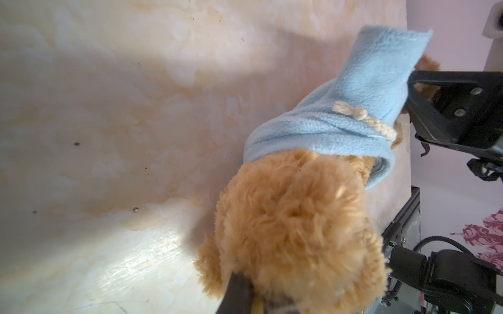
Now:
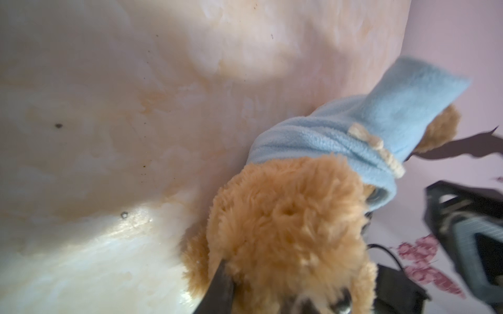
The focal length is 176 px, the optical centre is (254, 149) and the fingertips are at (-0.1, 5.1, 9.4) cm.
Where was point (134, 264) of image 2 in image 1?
[151, 253]
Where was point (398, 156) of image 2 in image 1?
[385, 120]
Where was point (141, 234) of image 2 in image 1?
[152, 226]
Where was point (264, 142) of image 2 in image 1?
[254, 139]
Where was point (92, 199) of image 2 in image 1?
[110, 198]
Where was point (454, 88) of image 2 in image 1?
[416, 43]
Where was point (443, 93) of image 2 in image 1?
[408, 50]
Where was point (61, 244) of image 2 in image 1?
[91, 235]
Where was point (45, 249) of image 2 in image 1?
[79, 239]
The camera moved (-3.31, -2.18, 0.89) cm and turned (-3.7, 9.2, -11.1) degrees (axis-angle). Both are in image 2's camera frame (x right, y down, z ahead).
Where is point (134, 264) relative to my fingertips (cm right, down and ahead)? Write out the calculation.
In image 1: (151, 253)
Lens distortion: small
With the camera's turn undone = (151, 253) rotated by (3.7, -9.2, 11.1) degrees = (94, 224)
Disparity in x = 94 − 134 = -40 px
Pixels from centre = 94 − 254 = -160 px
Depth = (focal length × move right − pixels from centre × move ahead) ÷ disparity = (176 × (-3.31) − (-160) × 0.89) ÷ (-40) = (-582.56 − (-142.4)) ÷ (-40) = -440.16 ÷ (-40) = 11.0 cm
Right of the camera ≈ -7.5 cm
Down from the camera ≈ 6.8 cm
Offset = (right, down, depth) − fingertips = (-7.5, 6.8, 11.0) − (-0.1, 5.1, 9.4) = (-7.4, 1.7, 1.6) cm
Would closing now pinch that exact spot? no
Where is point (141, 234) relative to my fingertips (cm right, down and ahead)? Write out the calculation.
In image 1: (152, 226)
Lens distortion: small
With the camera's turn undone = (152, 226) rotated by (3.7, -9.2, 11.1) degrees = (99, 196)
Disparity in x = 99 − 141 = -42 px
Pixels from centre = 99 − 254 = -155 px
Depth = (focal length × move right − pixels from centre × move ahead) ÷ disparity = (176 × (-3.31) − (-155) × 0.89) ÷ (-42) = (-582.56 − (-137.95)) ÷ (-42) = -444.61 ÷ (-42) = 10.6 cm
Right of the camera ≈ -6.8 cm
Down from the camera ≈ 4.8 cm
Offset = (right, down, depth) − fingertips = (-6.8, 4.8, 10.6) − (-0.1, 5.1, 9.4) = (-6.7, -0.3, 1.2) cm
Would closing now pinch that exact spot? no
